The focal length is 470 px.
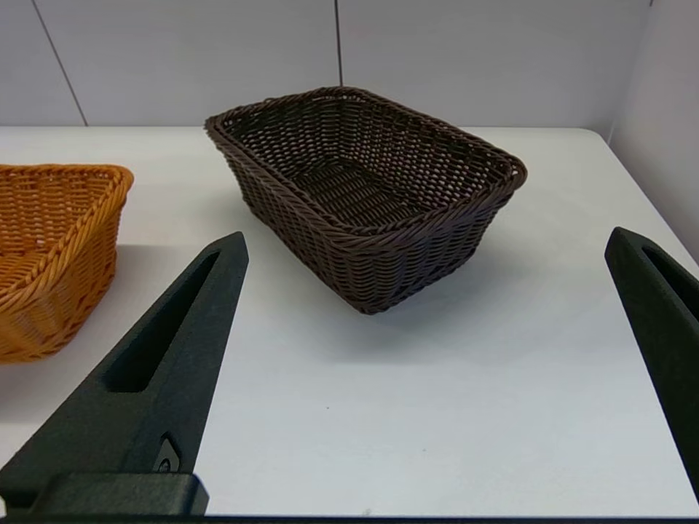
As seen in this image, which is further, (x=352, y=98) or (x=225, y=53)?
(x=225, y=53)

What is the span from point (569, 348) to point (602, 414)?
56 millimetres

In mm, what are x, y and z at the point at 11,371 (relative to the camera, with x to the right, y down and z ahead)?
(-245, 80, 357)

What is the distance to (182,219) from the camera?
20.22 inches

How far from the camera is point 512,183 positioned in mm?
361

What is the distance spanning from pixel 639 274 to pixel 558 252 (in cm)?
34.9

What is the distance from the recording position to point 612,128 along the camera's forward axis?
64.3cm

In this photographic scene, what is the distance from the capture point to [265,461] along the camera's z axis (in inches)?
11.19

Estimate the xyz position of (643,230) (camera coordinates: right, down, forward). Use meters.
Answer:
(0.290, -0.031, 0.442)

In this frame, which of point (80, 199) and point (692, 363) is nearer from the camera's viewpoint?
point (692, 363)

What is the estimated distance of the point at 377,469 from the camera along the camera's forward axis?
0.897 feet

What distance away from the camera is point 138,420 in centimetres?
7.1

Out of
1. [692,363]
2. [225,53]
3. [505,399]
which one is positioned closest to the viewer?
[692,363]

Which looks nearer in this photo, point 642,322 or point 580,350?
point 642,322

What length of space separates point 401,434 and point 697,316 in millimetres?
226

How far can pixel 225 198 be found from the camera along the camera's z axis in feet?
1.790

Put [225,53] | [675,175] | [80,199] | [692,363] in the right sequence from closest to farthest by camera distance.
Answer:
[692,363] < [80,199] < [675,175] < [225,53]

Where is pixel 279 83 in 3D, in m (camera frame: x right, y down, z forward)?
(-0.094, -0.246, 0.656)

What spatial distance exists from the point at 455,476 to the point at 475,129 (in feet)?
1.709

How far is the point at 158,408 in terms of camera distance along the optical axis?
0.076 m

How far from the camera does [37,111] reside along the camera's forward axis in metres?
0.726

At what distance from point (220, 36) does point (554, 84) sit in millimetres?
446

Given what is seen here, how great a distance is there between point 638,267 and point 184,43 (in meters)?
0.669
